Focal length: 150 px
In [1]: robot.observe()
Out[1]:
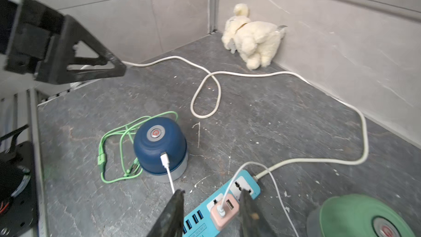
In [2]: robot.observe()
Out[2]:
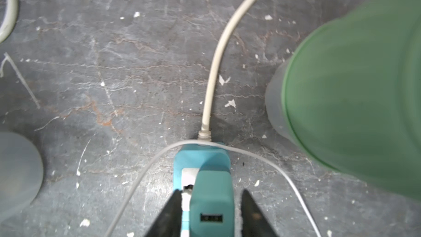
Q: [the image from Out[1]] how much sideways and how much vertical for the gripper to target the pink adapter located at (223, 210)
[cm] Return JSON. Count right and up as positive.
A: {"right_cm": 1.4, "up_cm": -13.3}
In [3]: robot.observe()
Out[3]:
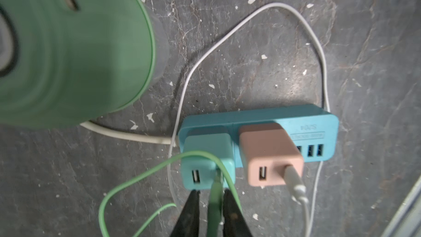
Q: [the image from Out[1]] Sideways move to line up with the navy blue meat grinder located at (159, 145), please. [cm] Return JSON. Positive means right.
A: {"right_cm": -8.7}
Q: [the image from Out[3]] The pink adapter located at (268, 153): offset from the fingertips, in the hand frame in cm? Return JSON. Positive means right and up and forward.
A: {"right_cm": 3.9, "up_cm": 1.1, "forward_cm": 2.3}
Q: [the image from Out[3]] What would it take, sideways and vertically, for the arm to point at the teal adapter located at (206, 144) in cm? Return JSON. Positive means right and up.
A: {"right_cm": -0.6, "up_cm": 0.7}
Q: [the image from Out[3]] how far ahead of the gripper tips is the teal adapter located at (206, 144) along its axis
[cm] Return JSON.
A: {"result_cm": 3.9}
